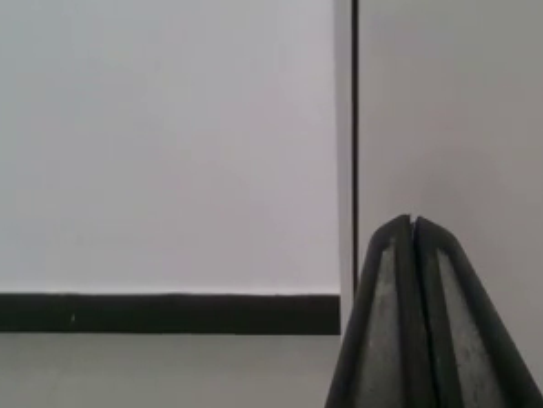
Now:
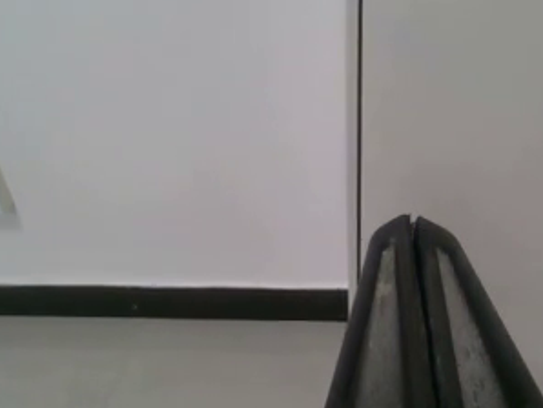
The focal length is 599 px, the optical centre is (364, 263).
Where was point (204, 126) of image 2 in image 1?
[143, 77]
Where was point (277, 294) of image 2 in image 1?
[251, 302]
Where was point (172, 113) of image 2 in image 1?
[97, 59]
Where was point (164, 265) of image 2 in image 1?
[105, 266]
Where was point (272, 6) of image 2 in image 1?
out of view
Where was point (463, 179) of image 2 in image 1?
[521, 119]
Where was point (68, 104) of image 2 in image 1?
out of view
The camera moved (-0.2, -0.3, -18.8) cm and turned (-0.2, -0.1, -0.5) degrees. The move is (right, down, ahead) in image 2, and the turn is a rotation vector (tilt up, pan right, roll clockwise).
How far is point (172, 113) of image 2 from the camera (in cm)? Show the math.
Same point in image 1: (97, 59)
Lens distortion: small
Corrected for the turn = (97, 59) rotated by (0.2, 0.1, 0.5) degrees = (100, 55)
Parallax in x = 100 - 172 = -72 px
Pixels from centre = 100 - 364 = -264 px
Depth = (focal length * move right - pixels from centre * move ahead) / parallax = (599 * (-0.2) - (-264) * (-18.8)) / (-72) = (-119.8 - 4963.2) / (-72) = -5083 / (-72) = 70.6 cm
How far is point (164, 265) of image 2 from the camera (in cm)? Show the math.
Same point in image 1: (105, 266)
Lens distortion: small
Corrected for the turn = (105, 266) rotated by (0.2, 0.1, 0.5) degrees = (106, 262)
Parallax in x = 106 - 164 = -58 px
Pixels from centre = 106 - 364 = -258 px
Depth = (focal length * move right - pixels from centre * move ahead) / parallax = (599 * (-0.2) - (-258) * (-18.8)) / (-58) = (-119.8 - 4850.4) / (-58) = -4970.2 / (-58) = 85.7 cm
